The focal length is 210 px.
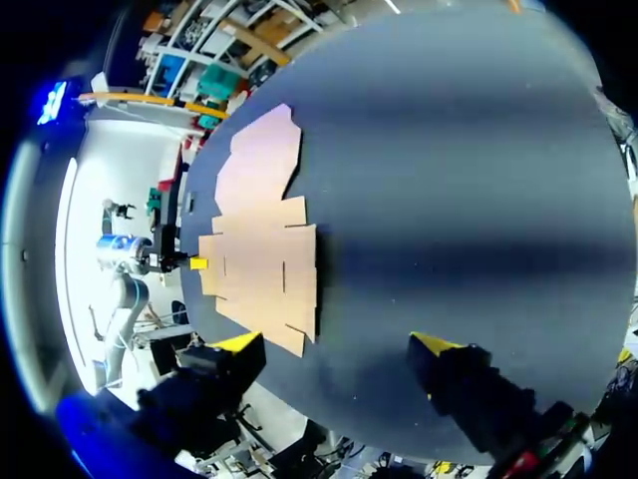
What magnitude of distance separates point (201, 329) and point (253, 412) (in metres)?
2.476

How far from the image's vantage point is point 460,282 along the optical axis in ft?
0.515

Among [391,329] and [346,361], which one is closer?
[391,329]

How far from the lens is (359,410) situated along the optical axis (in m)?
0.217

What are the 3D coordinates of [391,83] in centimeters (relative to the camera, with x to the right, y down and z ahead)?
(7.0, -21.0, 18.2)

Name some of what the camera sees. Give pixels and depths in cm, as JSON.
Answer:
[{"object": "box", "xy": [262, 235], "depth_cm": 31.5}]

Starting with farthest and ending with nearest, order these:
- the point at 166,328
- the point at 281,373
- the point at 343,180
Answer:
the point at 166,328, the point at 281,373, the point at 343,180

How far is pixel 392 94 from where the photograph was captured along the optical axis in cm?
18.3

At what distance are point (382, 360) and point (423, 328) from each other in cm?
6.0

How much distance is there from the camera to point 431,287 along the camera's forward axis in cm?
17.3

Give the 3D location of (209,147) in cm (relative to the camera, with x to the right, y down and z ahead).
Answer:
(-41.1, -36.2, 53.5)

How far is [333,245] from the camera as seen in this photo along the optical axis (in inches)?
9.34

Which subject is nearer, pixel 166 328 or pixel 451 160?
pixel 451 160

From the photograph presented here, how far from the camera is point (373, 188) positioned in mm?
206

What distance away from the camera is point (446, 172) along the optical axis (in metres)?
0.160

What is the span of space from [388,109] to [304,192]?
150mm

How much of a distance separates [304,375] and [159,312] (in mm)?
3170

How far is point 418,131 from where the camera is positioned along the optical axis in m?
0.172
